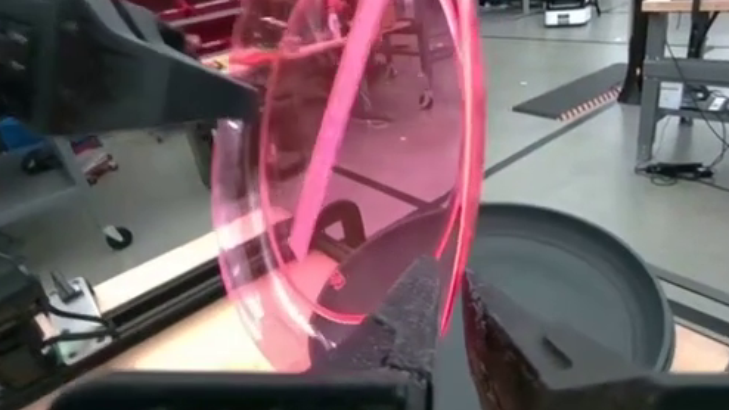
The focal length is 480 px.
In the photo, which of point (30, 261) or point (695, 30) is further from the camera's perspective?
point (30, 261)

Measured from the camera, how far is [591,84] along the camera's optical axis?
141.42 inches

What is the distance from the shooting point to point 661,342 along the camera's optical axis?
0.711ft

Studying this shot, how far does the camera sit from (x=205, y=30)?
11.641 feet

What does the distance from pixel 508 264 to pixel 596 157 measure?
8.495 feet

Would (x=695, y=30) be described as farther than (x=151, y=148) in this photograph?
No

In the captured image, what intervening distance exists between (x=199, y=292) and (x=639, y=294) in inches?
21.31

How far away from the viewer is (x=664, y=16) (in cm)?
215.8

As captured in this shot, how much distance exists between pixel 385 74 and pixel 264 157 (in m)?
0.082

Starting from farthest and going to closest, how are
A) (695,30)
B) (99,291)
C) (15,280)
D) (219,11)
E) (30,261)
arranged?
(219,11) → (30,261) → (695,30) → (99,291) → (15,280)

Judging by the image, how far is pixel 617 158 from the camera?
8.303 feet

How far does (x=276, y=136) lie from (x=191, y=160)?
3.517 meters

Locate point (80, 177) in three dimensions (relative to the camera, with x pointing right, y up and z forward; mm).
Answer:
(-1514, 148, 2646)

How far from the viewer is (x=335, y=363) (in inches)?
2.47

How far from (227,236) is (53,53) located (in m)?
0.098

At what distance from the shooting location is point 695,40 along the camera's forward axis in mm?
2237

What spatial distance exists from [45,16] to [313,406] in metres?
0.202

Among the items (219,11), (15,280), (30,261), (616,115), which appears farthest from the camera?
(219,11)

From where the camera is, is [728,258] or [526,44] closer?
[728,258]

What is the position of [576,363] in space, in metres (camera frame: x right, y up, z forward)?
(0.027, -0.020, 0.059)

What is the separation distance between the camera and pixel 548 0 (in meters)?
5.153

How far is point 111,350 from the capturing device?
584 millimetres

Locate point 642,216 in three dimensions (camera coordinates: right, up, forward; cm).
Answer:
(124.8, -5.0, 206.0)
